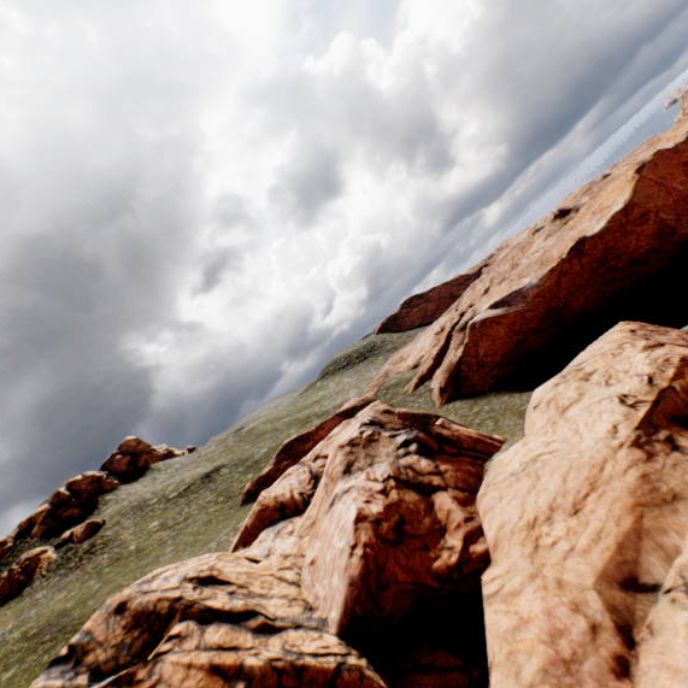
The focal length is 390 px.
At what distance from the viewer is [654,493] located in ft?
42.8

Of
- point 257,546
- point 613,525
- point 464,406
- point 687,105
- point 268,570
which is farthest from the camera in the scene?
point 687,105

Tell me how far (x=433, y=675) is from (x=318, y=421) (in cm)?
3878

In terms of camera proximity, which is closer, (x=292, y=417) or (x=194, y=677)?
(x=194, y=677)

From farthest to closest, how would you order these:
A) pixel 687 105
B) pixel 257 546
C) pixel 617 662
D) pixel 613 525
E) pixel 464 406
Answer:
pixel 687 105 → pixel 464 406 → pixel 257 546 → pixel 613 525 → pixel 617 662

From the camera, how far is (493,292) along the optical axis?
3703 cm

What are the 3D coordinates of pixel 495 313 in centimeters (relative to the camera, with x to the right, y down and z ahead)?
(1290, -253, 3323)

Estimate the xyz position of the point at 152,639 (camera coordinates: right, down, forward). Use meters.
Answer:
(-7.34, 11.29, 14.78)

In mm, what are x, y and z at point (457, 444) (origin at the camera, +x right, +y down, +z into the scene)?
(6327, 5647, 21989)

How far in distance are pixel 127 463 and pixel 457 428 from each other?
6267 cm

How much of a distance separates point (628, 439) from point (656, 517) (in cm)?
323

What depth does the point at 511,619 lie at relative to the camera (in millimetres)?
12304

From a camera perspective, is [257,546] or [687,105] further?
[687,105]

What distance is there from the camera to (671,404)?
49.7 feet

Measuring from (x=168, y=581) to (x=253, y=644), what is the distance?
549 centimetres

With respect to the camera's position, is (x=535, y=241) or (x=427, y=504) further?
(x=535, y=241)

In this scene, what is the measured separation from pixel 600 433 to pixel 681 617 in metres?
7.15

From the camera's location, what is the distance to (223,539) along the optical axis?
3219cm

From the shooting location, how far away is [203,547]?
32.3 meters

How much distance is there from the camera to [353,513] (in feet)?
53.8

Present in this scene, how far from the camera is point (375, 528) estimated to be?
1592 centimetres

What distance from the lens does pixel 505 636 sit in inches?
476

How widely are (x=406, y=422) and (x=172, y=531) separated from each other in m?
30.1
